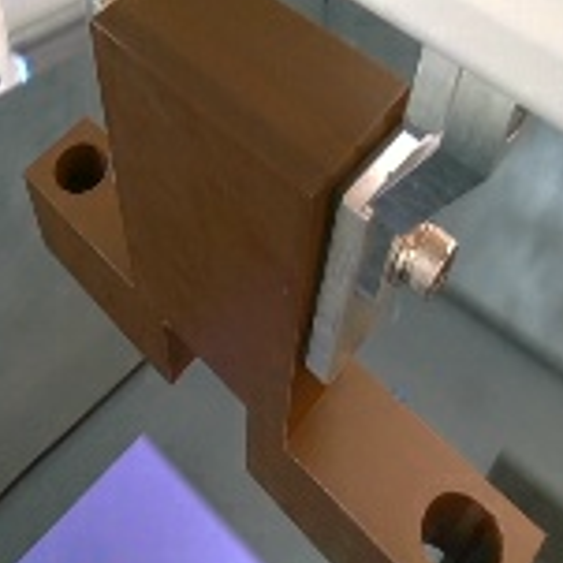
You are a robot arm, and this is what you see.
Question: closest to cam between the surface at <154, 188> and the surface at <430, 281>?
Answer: The surface at <430, 281>.

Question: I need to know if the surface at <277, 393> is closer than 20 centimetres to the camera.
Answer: Yes.

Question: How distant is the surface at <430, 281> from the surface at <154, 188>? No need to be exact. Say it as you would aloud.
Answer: Seven centimetres.

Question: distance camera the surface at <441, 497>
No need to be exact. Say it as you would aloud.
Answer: Seventeen centimetres.

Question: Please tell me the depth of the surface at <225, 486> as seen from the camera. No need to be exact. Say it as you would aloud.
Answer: Forty-six centimetres.

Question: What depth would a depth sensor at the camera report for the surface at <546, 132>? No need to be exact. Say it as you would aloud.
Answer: Sixty-three centimetres.

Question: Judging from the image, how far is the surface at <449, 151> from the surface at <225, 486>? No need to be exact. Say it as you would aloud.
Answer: Forty centimetres.

